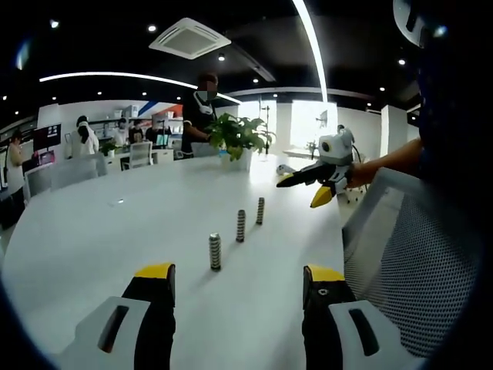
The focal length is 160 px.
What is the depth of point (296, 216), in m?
0.385
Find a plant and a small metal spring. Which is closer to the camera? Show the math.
Plant: at (233, 134), depth ≈ 82.1 cm
Small metal spring: at (214, 239), depth ≈ 19.3 cm
Compare the depths: 19.3 < 82.1
Answer: small metal spring
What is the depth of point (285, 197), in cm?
51.8
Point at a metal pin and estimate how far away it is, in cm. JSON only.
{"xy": [260, 200], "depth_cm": 32.2}
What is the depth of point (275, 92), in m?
4.555
